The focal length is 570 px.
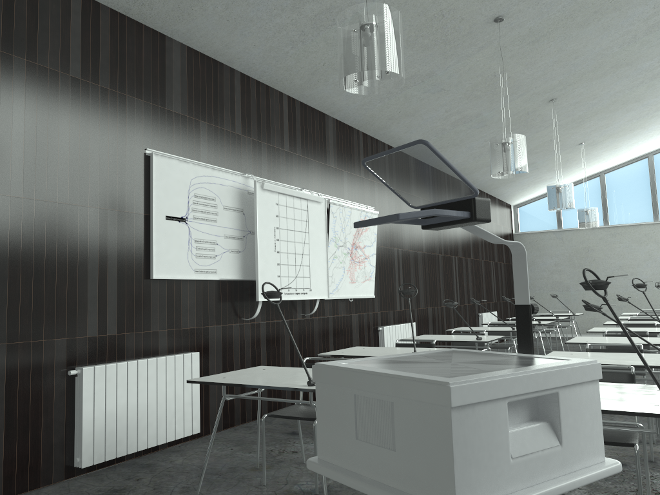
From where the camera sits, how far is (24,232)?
137 inches

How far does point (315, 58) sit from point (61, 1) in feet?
7.91

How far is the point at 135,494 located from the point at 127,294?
1371mm

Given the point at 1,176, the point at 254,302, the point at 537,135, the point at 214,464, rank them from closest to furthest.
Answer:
the point at 1,176 → the point at 214,464 → the point at 254,302 → the point at 537,135

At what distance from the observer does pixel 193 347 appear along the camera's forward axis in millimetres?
4607

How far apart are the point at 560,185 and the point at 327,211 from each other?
3572 millimetres

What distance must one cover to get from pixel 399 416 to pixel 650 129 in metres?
12.0

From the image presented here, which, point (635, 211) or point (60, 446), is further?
point (635, 211)

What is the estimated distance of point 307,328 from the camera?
6040mm

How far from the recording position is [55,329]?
360 cm

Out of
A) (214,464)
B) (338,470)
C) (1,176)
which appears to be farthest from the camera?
(214,464)

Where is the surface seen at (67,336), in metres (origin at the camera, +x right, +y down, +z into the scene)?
(-1.68, 0.57, 3.67)

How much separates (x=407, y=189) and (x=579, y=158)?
11.4 m

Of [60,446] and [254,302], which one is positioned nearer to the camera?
[60,446]

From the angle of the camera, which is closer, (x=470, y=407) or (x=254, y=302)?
(x=470, y=407)

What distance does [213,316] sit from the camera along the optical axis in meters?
4.83

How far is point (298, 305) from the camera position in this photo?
19.4 ft

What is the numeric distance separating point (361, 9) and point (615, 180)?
40.0 feet

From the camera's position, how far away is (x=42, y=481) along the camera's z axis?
137 inches

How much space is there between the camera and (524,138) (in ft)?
18.1

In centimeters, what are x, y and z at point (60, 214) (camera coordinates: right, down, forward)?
(-174, -21, 370)

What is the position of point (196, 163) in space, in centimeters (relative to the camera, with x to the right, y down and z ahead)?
(-111, -70, 474)

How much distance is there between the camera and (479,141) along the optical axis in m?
9.14
